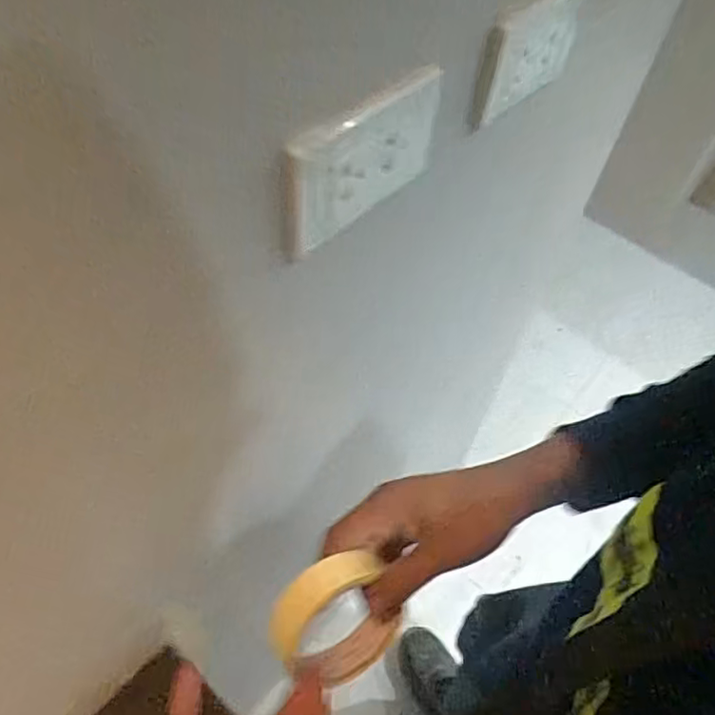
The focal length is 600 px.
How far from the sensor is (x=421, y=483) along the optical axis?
407 millimetres

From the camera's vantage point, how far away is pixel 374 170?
34.0 centimetres

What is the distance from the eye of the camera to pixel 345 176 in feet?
1.054

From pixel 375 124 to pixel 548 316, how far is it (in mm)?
1777

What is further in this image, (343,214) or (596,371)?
(596,371)

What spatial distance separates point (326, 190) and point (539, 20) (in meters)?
0.214

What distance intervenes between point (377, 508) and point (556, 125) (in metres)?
0.505

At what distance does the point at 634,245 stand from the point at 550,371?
22.37 inches

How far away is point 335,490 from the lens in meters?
0.659

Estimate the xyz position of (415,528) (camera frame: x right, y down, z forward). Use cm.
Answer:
(3.8, 11.1, 38.9)

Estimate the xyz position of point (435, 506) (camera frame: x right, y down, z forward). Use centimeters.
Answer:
(5.2, 9.9, 39.6)

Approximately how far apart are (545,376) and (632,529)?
1.774 metres

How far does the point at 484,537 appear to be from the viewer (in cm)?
38.8

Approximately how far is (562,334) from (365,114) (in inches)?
74.19

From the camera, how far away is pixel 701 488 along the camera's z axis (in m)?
0.400

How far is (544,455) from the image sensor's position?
417mm

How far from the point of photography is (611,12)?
1.756 feet

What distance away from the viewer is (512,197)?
31.49 inches

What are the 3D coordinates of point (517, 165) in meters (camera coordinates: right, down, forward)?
(0.189, -0.227, 0.705)

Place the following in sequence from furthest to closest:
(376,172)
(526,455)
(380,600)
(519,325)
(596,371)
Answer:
(596,371)
(519,325)
(526,455)
(380,600)
(376,172)

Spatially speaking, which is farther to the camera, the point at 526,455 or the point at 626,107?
the point at 626,107

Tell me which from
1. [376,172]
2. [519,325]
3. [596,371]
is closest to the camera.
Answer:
[376,172]

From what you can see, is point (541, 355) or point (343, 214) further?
point (541, 355)
